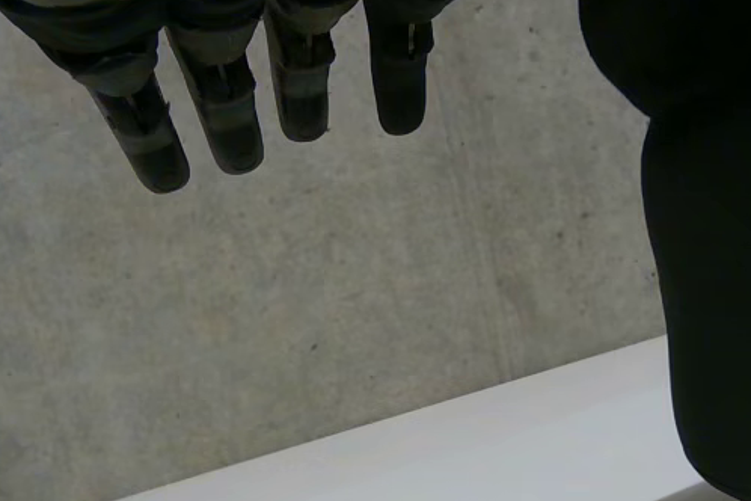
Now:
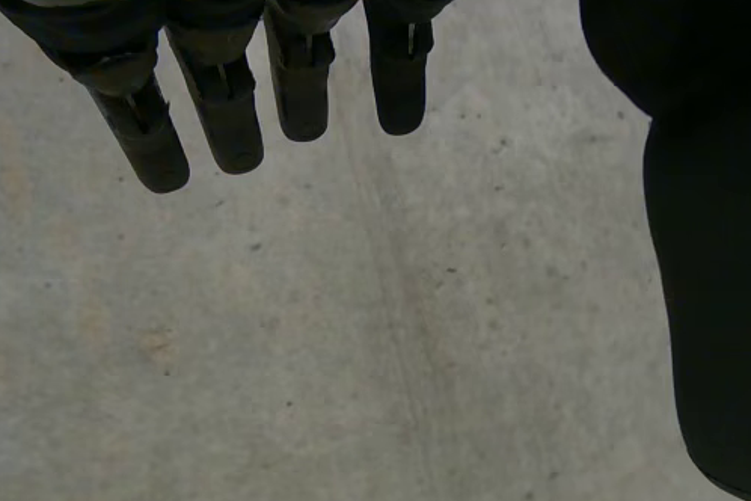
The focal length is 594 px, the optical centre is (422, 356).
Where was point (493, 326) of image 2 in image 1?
[534, 58]
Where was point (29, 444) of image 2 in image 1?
[83, 159]
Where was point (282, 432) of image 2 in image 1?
[323, 158]
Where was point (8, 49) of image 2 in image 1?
out of view
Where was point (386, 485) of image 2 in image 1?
[423, 215]
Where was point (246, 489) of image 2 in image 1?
[291, 212]
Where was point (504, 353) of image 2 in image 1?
[544, 88]
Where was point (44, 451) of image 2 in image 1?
[98, 167]
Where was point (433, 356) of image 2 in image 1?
[471, 87]
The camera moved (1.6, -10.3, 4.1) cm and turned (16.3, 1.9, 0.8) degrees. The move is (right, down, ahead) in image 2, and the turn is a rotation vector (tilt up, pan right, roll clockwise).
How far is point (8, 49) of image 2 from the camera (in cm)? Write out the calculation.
In image 1: out of view, so can't triangulate
Depth ≈ 59.4 cm
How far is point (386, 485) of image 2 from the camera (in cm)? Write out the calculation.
In image 1: (423, 215)
Lens distortion: small
Without the rotation = (423, 215) rotated by (-16.3, -1.9, -0.8) degrees = (403, 387)
Disparity in y = 387 - 485 = -98 px
Pixels from centre = 387 - 356 = 31 px
Depth = (focal length * move down - pixels from centre * move ahead) / disparity = (594 * (-10.3) - 31 * 4.1) / (-98) = (-6118.2 - 127.1) / (-98) = -6245.3 / (-98) = 63.7 cm
